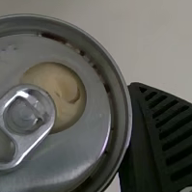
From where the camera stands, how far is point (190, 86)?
28.6 cm

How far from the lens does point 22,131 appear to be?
0.317ft

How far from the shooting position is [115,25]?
0.926 feet

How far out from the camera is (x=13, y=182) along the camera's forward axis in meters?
0.098

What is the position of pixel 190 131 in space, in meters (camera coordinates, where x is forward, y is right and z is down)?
(0.101, 0.024, 0.009)

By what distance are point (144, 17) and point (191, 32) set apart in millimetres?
39

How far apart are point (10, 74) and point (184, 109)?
0.164ft

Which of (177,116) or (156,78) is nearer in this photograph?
(177,116)

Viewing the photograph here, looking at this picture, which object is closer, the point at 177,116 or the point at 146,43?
the point at 177,116

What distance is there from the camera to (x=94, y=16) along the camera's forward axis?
0.280m

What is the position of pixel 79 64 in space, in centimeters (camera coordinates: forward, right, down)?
(10.8, -0.5, -0.9)

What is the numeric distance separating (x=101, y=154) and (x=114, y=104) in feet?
0.047

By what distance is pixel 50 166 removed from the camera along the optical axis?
100 mm

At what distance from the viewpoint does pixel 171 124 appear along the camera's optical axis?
0.103 metres

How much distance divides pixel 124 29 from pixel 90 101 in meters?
0.187

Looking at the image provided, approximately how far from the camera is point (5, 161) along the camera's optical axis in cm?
9.6

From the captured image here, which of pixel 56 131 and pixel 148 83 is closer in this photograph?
pixel 56 131
